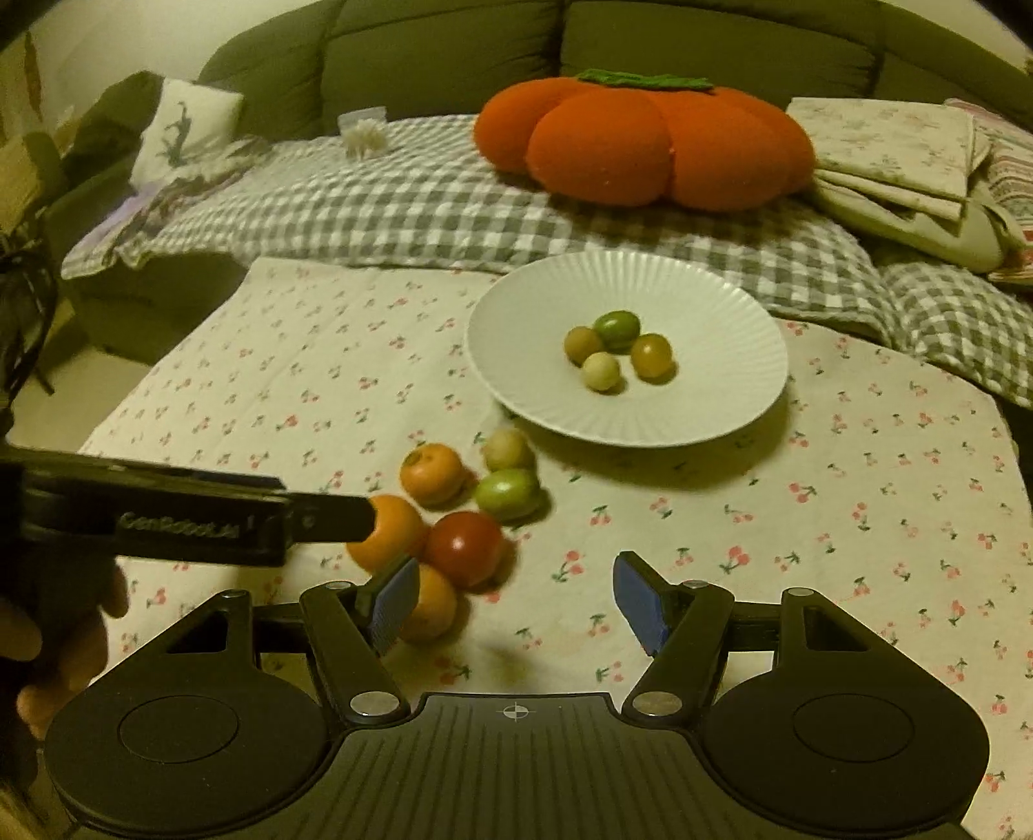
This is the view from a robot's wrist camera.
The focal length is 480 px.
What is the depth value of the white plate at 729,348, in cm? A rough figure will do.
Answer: 30 cm.
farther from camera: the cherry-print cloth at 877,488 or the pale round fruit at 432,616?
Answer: I'd go with the cherry-print cloth.
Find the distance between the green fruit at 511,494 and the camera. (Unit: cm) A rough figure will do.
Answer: I'd say 24 cm.
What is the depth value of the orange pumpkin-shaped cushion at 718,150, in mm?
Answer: It's roughly 311 mm from the lens.
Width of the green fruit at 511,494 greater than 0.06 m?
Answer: no
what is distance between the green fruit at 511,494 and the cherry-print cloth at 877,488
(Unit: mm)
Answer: Straight line: 226 mm.
